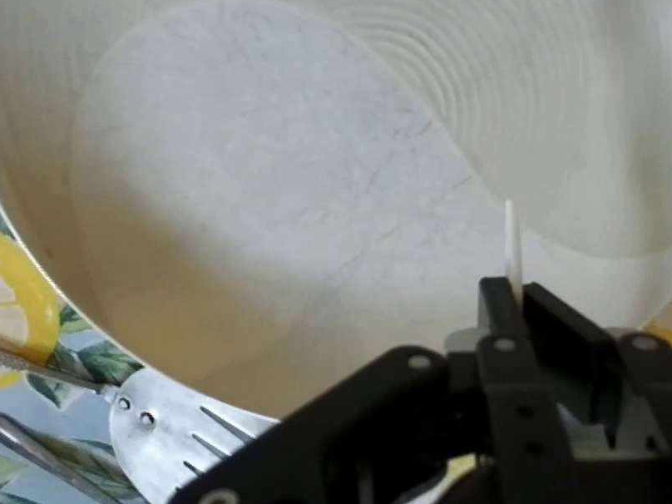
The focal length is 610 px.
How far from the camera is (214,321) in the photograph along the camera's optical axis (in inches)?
8.80

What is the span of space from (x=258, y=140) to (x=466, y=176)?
68 mm

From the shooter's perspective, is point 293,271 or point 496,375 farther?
point 293,271

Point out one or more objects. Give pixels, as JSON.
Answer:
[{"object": "thin white knife", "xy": [513, 238]}]

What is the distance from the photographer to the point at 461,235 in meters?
0.207

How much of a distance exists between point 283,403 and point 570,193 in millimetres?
125

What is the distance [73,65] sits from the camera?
188mm

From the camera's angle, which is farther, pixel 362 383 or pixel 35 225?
pixel 35 225

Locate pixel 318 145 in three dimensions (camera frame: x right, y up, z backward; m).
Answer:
(-0.005, 0.034, -0.198)

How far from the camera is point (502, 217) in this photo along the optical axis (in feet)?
0.660

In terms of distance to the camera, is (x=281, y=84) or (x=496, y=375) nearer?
(x=496, y=375)

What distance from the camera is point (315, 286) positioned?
0.221 metres

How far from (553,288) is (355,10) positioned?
113 millimetres

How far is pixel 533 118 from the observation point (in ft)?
0.604

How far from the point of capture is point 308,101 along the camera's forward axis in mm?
191

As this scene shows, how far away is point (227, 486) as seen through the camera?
0.094 meters

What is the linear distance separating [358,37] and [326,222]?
0.062 metres

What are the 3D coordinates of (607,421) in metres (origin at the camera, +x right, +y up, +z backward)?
(0.046, -0.029, -0.098)
